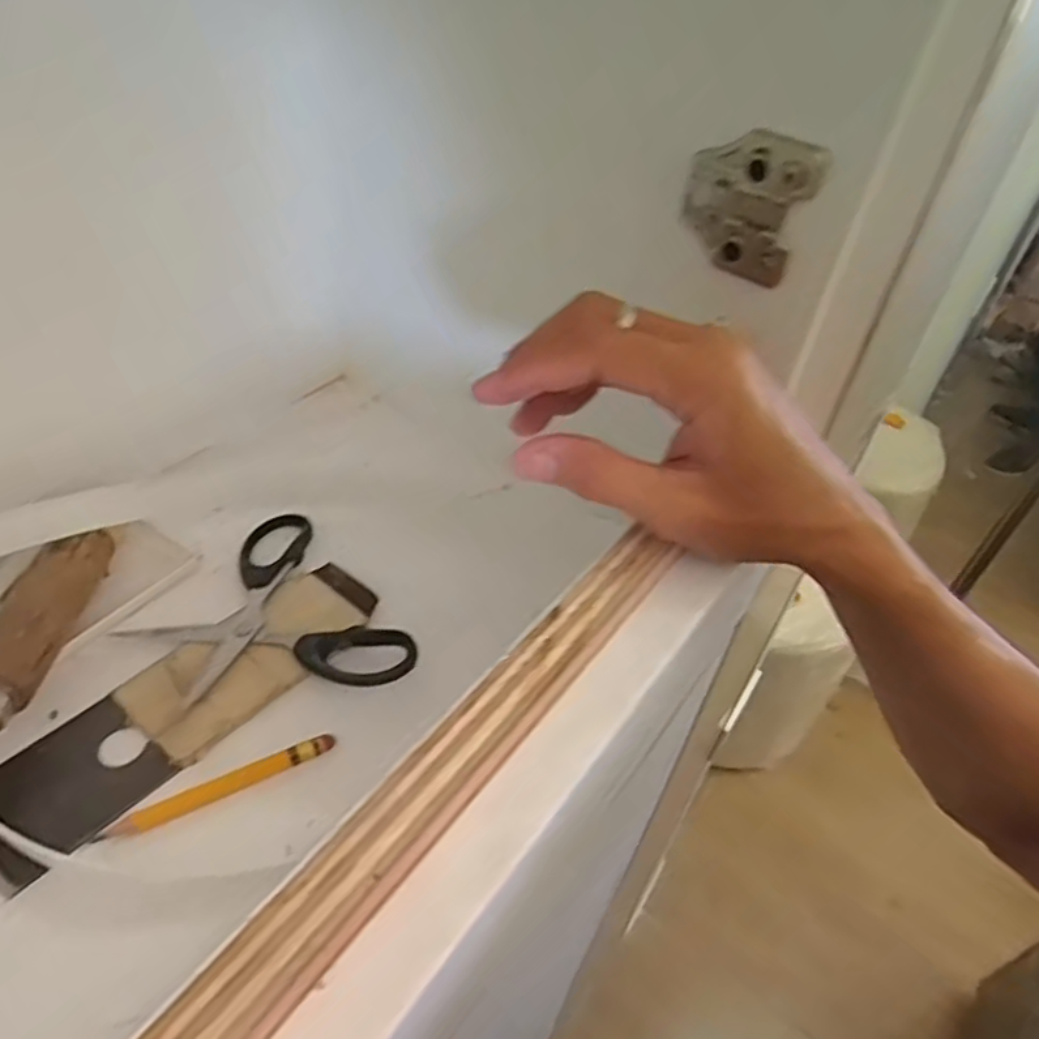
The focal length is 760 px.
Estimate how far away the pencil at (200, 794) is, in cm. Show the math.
Edges: (93, 842), (334, 740)
Real span across the line of sight ≈ 10.2 cm
Span in pixels = √((334 − 93)² + (842 − 740)²) = 262 px
Distance from the camera = focal length × real span ÷ span in pixels = 760 × 10.2 ÷ 262 = 29.6 cm
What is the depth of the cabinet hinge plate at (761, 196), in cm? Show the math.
Edges: (775, 132), (720, 270)
Real span across the line of sight ≈ 5.8 cm
Span in pixels = √((775 − 720)² + (270 − 132)²) = 149 px
Distance from the camera = focal length × real span ÷ span in pixels = 760 × 5.8 ÷ 149 = 29.6 cm
